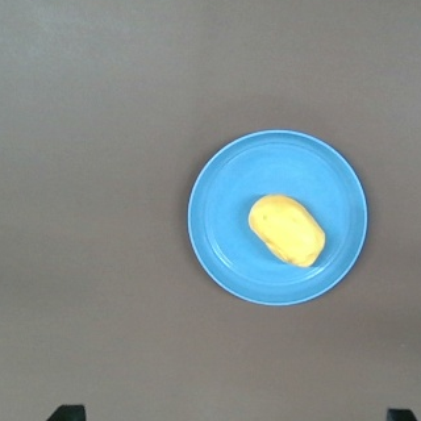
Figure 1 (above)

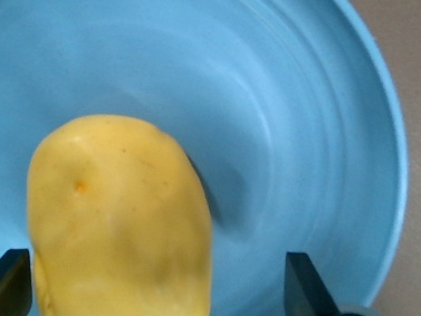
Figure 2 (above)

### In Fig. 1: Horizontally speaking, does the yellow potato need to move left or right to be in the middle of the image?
Left.

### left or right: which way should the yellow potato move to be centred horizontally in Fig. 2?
Right.

